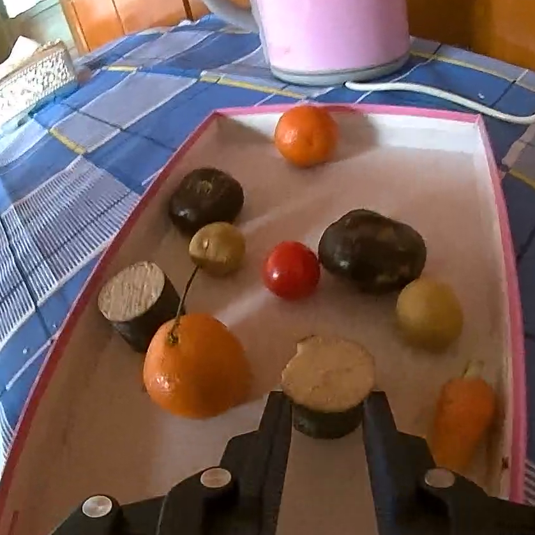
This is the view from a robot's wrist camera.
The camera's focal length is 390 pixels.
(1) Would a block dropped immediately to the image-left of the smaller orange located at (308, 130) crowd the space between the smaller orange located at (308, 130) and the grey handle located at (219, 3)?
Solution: yes
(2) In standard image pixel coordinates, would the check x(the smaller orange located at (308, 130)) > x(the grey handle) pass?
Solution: yes
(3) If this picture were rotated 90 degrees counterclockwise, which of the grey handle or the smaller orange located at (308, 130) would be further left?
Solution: the grey handle
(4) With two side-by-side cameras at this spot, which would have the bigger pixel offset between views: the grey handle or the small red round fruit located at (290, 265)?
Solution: the small red round fruit
